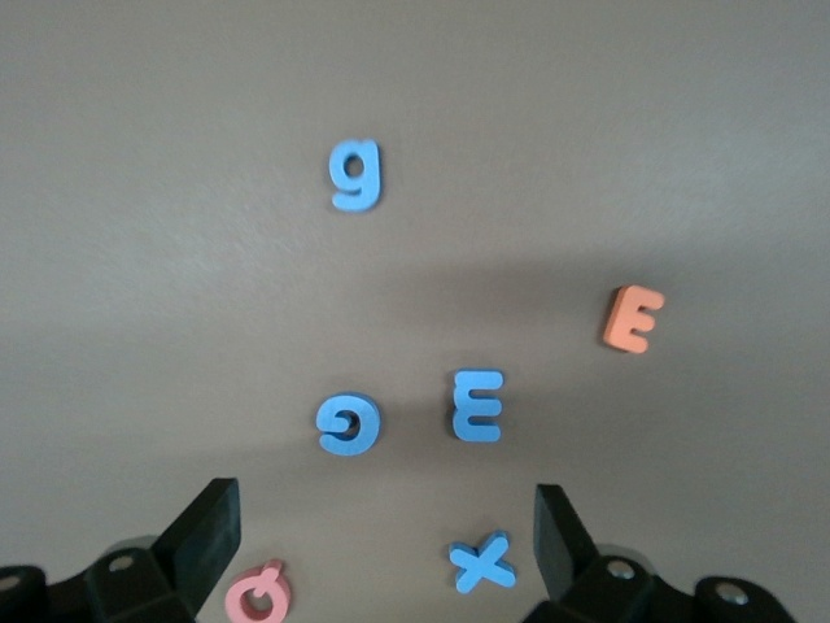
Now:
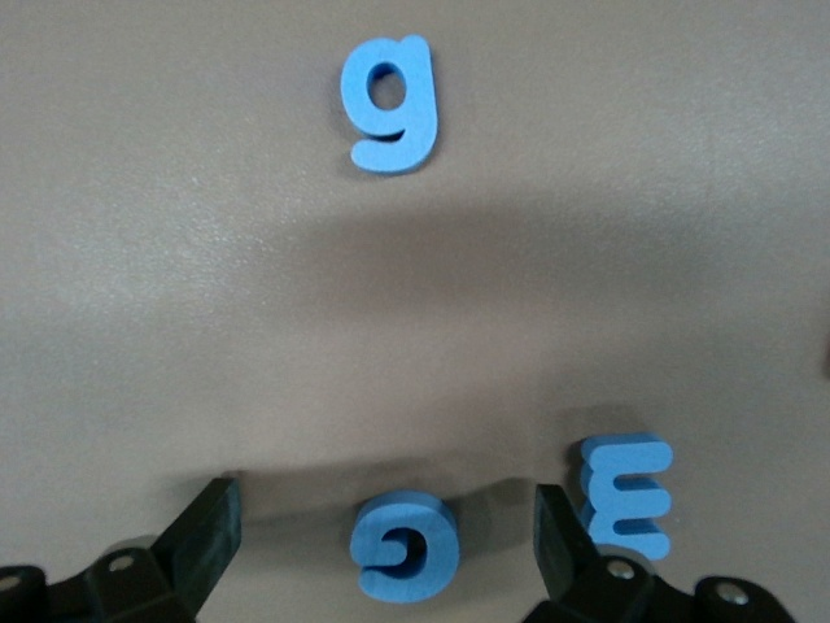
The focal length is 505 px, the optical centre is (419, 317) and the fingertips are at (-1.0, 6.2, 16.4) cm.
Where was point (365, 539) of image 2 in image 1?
[325, 415]
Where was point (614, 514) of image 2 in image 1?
[468, 412]
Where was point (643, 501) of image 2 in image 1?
[485, 406]
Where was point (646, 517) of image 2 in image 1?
[487, 415]
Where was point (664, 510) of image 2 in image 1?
[498, 412]
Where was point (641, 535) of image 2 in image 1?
[484, 426]
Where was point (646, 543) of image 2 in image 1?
[486, 432]
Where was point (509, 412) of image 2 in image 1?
[412, 352]
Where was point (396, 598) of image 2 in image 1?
[340, 452]
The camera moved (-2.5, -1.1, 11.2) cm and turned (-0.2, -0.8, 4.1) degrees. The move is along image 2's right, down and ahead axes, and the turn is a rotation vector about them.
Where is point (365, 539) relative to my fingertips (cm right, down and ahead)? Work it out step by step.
Same point in image 1: (325, 415)
Lens distortion: small
Corrected for the turn = (325, 415) rotated by (0.2, 0.8, -4.1) degrees = (339, 419)
Shift in y = 419 - 539 = -120 px
Pixels from centre = 419 - 317 = 102 px
Depth = (focal length * move down - pixels from centre * move ahead) / shift = (505 * (-1.1) - 102 * 11.2) / (-120) = (-555.5 - 1142.4) / (-120) = -1697.9 / (-120) = 14.1 cm
Right of the camera = (x - centre x) * depth / focal length = (365 - 419) * 14.1 / 505 = -1.5 cm
Down from the camera = (y - centre y) * depth / focal length = (539 - 317) * 14.1 / 505 = 6.2 cm
Offset = (right, down, depth) - fingertips = (-1.5, 6.2, 14.1) - (-1.0, 6.2, 16.4) = (-0.5, 0.0, -2.3) cm
Between the fingers? yes
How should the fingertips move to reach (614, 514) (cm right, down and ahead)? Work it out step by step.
Same point in image 1: (468, 412)
Lens distortion: small
Corrected for the turn = (468, 412) rotated by (0.2, 0.8, -4.1) degrees = (482, 406)
Shift in x = 482 - 614 = -132 px
Pixels from centre = 482 - 419 = 63 px
Depth = (focal length * move right - pixels from centre * move ahead) / shift = (505 * (-2.5) - 63 * 11.2) / (-132) = (-1262.5 - 705.6) / (-132) = -1968.1 / (-132) = 14.9 cm
Right of the camera = (x - centre x) * depth / focal length = (614 - 419) * 14.9 / 505 = 5.8 cm
Down from the camera = (y - centre y) * depth / focal length = (514 - 317) * 14.9 / 505 = 5.8 cm
Offset = (right, down, depth) - fingertips = (5.8, 5.8, 14.9) - (-1.0, 6.2, 16.4) = (6.8, -0.4, -1.5) cm
Between the fingers? no
